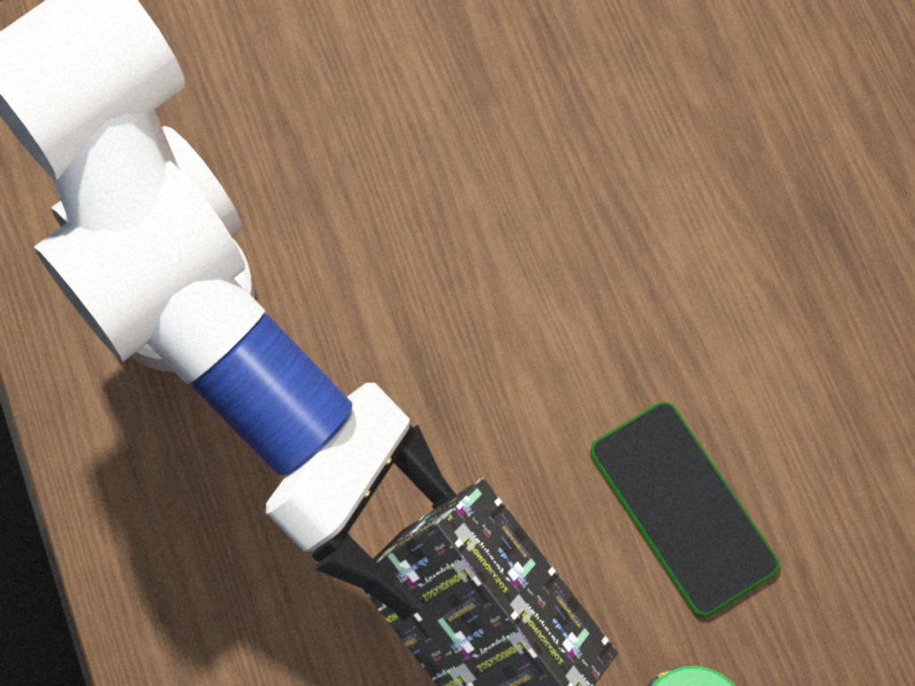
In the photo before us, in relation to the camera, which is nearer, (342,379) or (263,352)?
(263,352)

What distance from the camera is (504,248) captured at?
1340 millimetres

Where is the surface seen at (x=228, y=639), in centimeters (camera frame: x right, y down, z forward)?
(-15.4, 19.9, 124.7)

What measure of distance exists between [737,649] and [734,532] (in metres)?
0.079

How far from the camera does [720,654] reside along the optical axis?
4.087 feet

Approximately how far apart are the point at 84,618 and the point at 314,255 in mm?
301

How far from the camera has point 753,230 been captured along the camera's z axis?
1.345 metres

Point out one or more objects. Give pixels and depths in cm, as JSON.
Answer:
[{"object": "phone", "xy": [684, 509], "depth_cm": 126.9}]

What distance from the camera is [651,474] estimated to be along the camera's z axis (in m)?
1.277

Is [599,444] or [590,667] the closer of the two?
[590,667]

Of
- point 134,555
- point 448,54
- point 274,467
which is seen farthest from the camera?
point 448,54

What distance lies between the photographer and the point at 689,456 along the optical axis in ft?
4.204

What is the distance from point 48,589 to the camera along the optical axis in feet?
6.318

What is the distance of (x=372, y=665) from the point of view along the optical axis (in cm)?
124.2

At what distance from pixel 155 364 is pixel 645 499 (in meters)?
0.351

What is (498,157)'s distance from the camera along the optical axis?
1.363 m

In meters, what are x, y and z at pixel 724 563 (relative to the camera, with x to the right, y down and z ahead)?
(0.180, 0.149, 1.257)

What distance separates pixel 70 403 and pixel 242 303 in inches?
11.41
